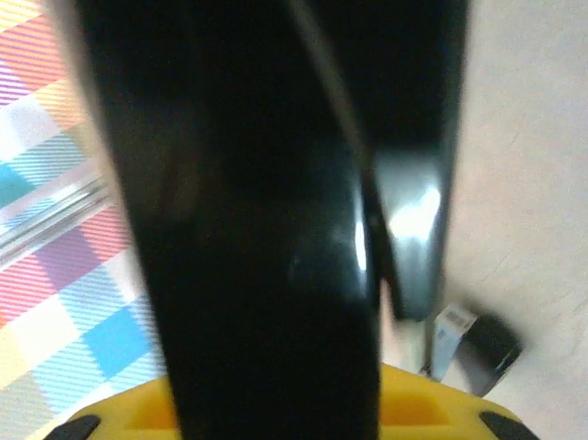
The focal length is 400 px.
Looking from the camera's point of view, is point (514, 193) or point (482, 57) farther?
point (514, 193)

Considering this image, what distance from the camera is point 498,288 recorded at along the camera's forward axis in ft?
0.668

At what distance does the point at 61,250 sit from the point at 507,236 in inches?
28.13

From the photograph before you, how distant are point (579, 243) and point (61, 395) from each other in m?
0.710

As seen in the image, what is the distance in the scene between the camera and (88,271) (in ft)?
2.209

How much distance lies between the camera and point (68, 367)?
2.034 ft

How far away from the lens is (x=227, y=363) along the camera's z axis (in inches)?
1.97

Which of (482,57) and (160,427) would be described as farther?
(482,57)

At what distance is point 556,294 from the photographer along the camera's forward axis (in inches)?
6.80

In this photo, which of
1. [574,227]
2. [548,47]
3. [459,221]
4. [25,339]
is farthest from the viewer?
[25,339]

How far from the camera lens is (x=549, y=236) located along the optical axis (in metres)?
0.158

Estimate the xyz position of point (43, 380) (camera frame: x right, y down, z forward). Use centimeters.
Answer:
(-39.8, 25.7, 61.0)

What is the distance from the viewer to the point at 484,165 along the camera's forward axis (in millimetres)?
164

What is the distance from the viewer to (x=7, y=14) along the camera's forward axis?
1.267ft

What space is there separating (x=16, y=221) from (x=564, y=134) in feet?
2.552

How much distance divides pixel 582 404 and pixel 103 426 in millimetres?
233

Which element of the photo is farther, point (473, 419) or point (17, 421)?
point (17, 421)

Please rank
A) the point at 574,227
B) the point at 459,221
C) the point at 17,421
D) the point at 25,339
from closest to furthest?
the point at 574,227
the point at 459,221
the point at 17,421
the point at 25,339

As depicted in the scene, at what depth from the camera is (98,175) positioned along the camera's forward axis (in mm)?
692

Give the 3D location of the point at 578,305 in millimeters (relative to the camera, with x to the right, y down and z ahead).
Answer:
(117, 35, 166)

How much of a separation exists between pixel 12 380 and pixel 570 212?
760 mm

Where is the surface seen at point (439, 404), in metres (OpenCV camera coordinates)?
(0.024, 0.030, 0.064)

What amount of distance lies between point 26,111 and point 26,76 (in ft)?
0.190
